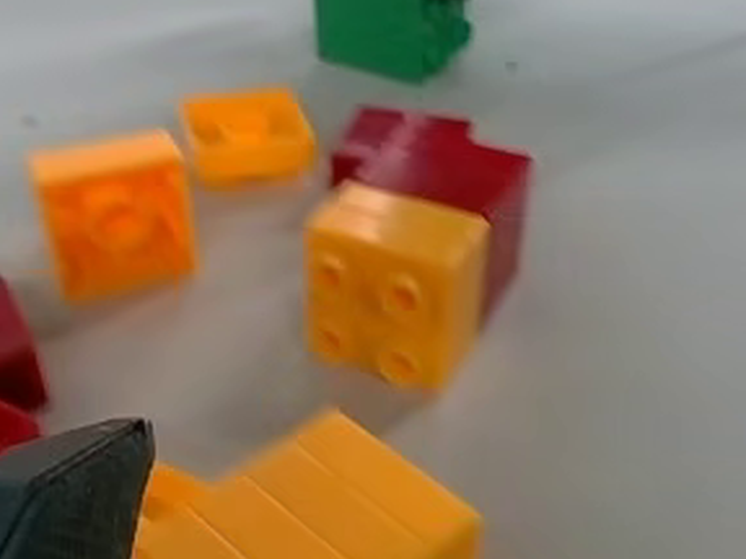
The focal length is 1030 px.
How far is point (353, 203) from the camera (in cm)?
20.6
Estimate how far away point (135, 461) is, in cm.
10.5
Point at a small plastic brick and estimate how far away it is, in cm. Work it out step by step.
Pixel: (115, 200)
Edges: (103, 143), (129, 288)
Size in pixels = √((129 − 103)² + (288 − 143)²) = 147 px
True size ≈ 3.3 cm
Distance from the camera = focal length × true size / size in pixels = 1030 × 3.3 / 147 = 23.1 cm
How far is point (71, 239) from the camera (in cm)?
22.3
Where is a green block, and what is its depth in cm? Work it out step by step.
Pixel: (379, 24)
Edges: (314, 7), (462, 7)
Size in pixels = 462 − 314 = 148 px
True size ≈ 4.6 cm
Distance from the camera = focal length × true size / size in pixels = 1030 × 4.6 / 148 = 32.0 cm
